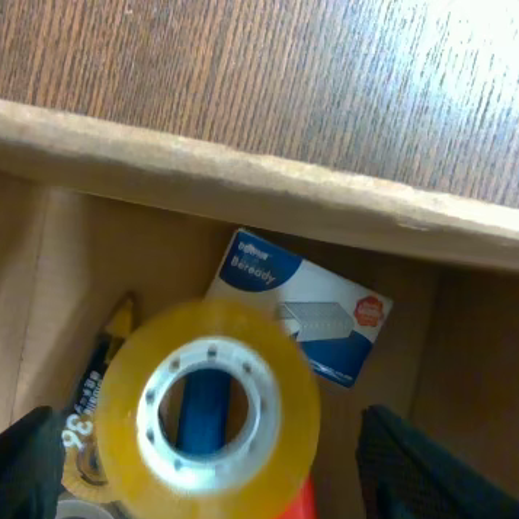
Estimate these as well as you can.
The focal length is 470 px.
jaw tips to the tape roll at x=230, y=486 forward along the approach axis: 0.6 centimetres
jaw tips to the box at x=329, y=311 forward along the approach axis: 4.5 centimetres
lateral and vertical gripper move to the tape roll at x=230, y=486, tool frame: 0.4 centimetres to the right, 2.4 centimetres down
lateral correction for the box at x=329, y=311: right
